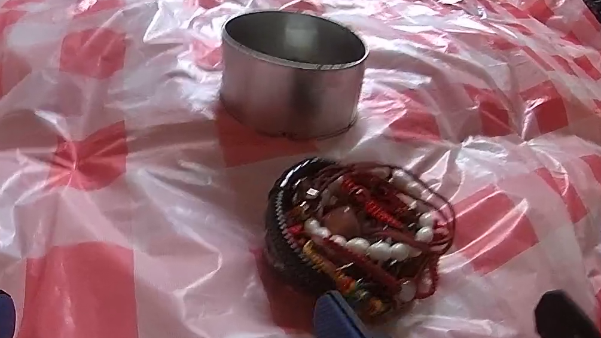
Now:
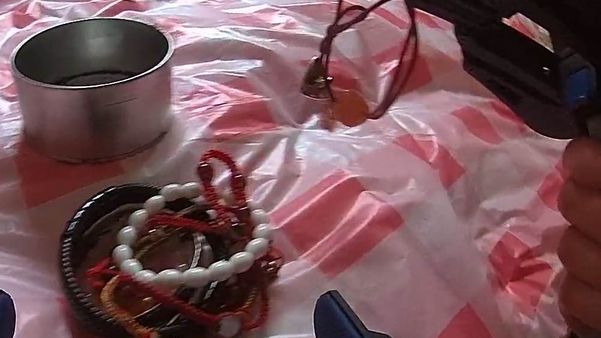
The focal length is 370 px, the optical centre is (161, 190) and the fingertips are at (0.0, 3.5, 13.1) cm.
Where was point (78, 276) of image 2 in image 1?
[286, 228]
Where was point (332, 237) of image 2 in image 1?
[482, 240]
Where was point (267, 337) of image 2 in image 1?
[426, 315]
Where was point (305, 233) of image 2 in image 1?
[463, 232]
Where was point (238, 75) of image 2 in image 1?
[411, 87]
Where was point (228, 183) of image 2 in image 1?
[409, 177]
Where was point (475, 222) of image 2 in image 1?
[589, 262]
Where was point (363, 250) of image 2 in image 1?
[506, 257]
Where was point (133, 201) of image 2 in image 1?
[336, 174]
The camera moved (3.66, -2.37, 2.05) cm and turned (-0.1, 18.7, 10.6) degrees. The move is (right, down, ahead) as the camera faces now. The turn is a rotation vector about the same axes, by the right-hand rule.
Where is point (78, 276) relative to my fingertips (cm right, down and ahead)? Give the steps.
In image 1: (286, 228)
Lens distortion: too large to triangulate
Estimated depth ≈ 13.8 cm
Right of the camera = (x − centre x) × depth ÷ focal length = (78 − 161) × 13.8 ÷ 370 = -3.1 cm
Down from the camera = (y − centre y) × depth ÷ focal length = (276 − 190) × 13.8 ÷ 370 = 3.2 cm
From the fingertips = (right, down, depth) − fingertips = (-3.1, 3.2, 13.8) − (0.0, 3.5, 13.1) = (-3.1, -0.3, 0.7) cm
If I closed now, would that point be between the fingertips? maybe
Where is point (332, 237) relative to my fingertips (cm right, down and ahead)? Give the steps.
In image 1: (482, 240)
Lens distortion: too large to triangulate
Estimated depth ≈ 16.6 cm
Right of the camera ≈ 8.4 cm
Down from the camera ≈ 2.3 cm
From the fingertips = (right, down, depth) − fingertips = (8.4, 2.3, 16.6) − (0.0, 3.5, 13.1) = (8.4, -1.2, 3.5) cm
If I closed now, would that point be between the fingertips? no
